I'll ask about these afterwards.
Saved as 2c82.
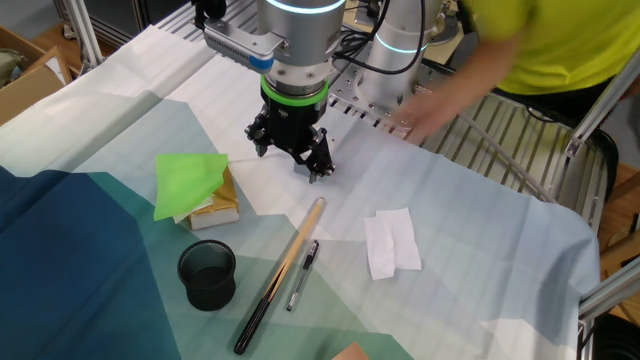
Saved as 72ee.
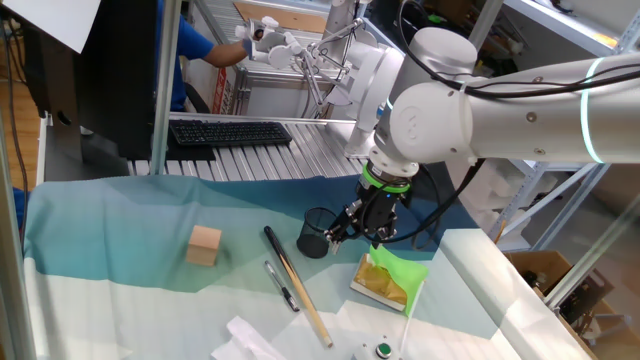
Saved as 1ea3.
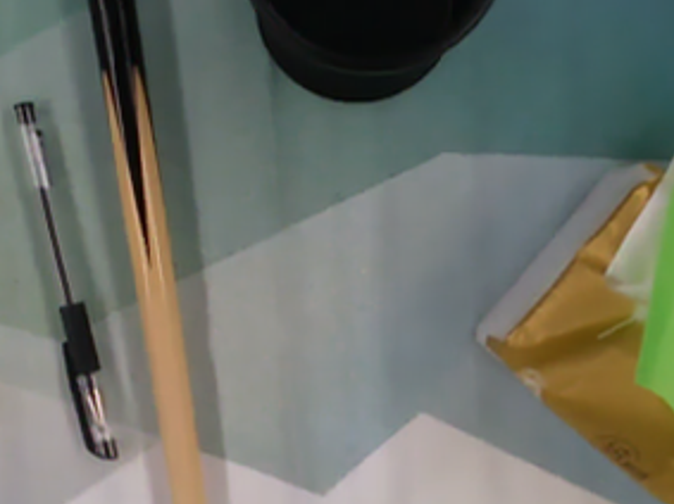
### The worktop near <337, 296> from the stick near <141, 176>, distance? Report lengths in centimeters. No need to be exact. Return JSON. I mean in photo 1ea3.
{"estimate_cm": 9}

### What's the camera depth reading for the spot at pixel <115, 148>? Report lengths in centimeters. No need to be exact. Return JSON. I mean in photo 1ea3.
{"estimate_cm": 43}

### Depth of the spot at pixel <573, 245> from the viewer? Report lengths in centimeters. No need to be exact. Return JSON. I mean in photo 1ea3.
{"estimate_cm": 42}

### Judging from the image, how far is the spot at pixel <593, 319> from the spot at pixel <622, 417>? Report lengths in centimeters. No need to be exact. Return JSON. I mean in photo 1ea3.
{"estimate_cm": 4}

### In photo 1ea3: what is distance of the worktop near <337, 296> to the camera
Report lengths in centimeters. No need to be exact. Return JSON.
{"estimate_cm": 45}

